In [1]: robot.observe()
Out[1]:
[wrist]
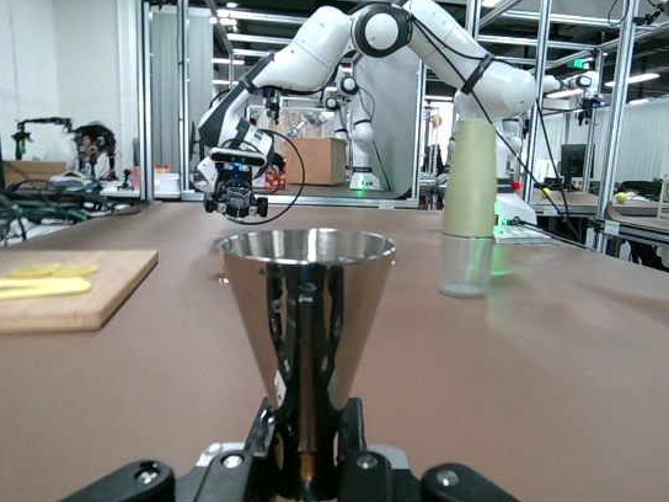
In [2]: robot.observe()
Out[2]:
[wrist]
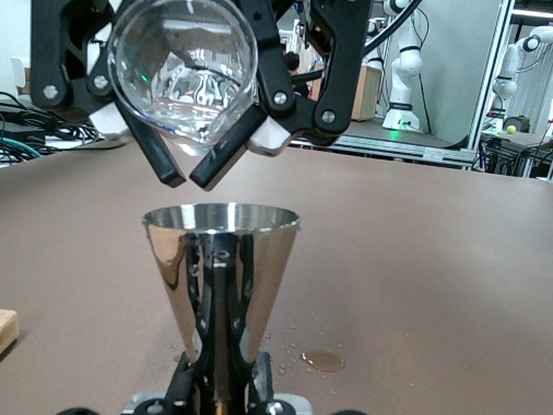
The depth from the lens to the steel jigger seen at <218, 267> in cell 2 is 109mm.
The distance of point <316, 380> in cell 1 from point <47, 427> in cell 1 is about 270mm.
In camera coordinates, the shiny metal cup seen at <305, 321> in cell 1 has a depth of 113mm.
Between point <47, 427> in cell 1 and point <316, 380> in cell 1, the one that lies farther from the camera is point <47, 427> in cell 1.
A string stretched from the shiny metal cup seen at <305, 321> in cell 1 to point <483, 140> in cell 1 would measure 566mm.
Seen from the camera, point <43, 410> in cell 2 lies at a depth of 207mm.
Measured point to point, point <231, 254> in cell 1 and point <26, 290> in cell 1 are 507mm apart.
